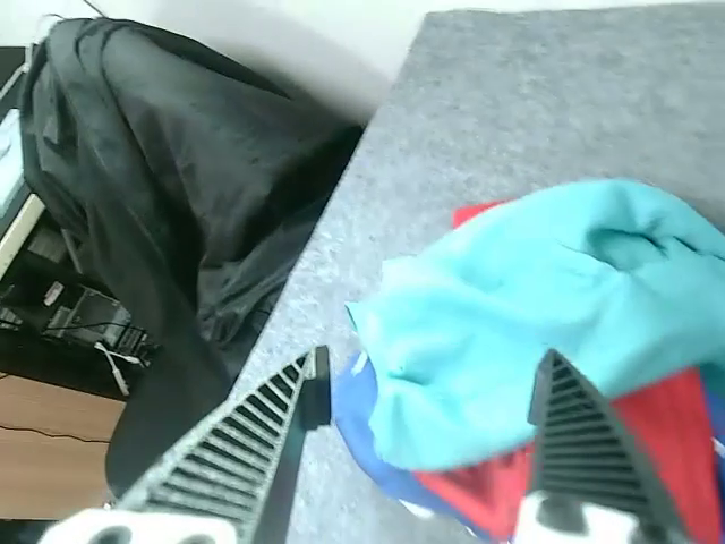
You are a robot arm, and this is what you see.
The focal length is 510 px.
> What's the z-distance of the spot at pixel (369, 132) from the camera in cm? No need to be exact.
52
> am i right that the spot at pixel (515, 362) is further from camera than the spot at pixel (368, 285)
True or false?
false
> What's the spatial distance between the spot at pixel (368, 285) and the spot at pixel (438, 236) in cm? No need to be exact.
7
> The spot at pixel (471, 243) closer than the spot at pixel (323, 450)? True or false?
true
